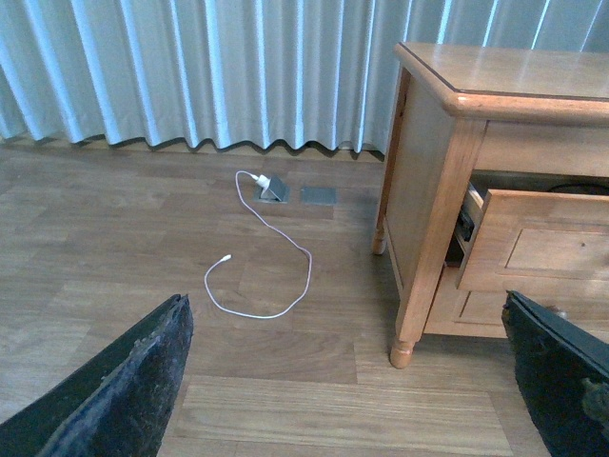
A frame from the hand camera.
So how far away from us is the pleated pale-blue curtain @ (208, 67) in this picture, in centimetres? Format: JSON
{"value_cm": 137.3}
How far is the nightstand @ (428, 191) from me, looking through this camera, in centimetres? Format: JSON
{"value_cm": 53.0}
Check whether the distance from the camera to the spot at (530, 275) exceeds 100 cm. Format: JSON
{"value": false}
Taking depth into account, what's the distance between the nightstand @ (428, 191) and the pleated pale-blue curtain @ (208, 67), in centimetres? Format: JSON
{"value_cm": 113.3}
